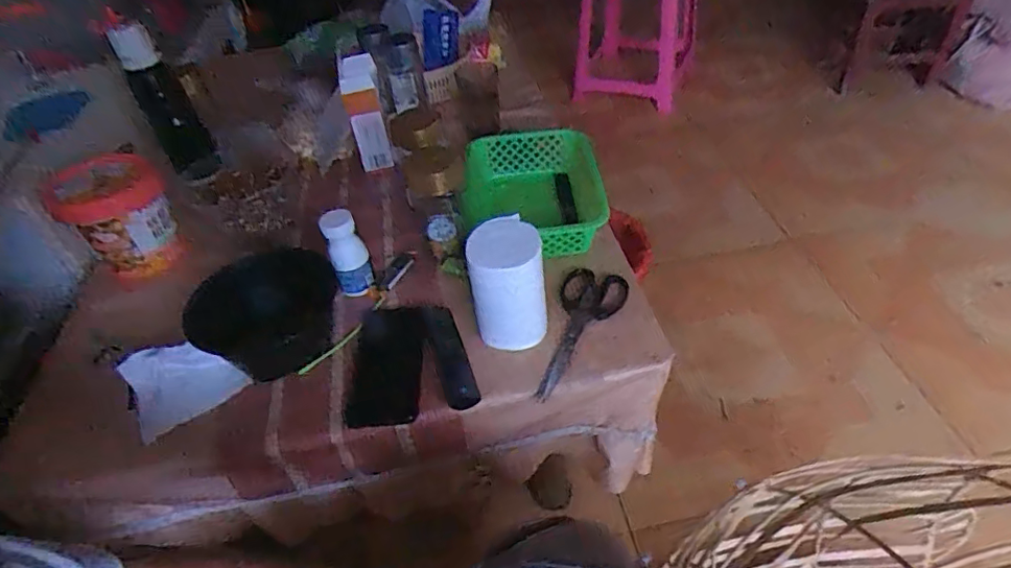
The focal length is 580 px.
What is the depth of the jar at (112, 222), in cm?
81.6
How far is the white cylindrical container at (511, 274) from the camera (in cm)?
65.0
